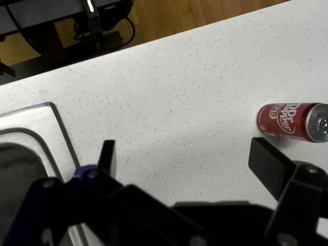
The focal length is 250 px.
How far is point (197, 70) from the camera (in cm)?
42.4
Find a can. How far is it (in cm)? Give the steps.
Position in the image: (286, 122)
Edge pixels: (297, 102), (297, 139)
Apparent size = 139 - 102 = 37 px
Physical size ~ 5.6 cm
Depth = focal length * physical size / apparent size = 250 * 5.6 / 37 = 37.8 cm
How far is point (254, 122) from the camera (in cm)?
45.0
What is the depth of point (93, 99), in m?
0.391
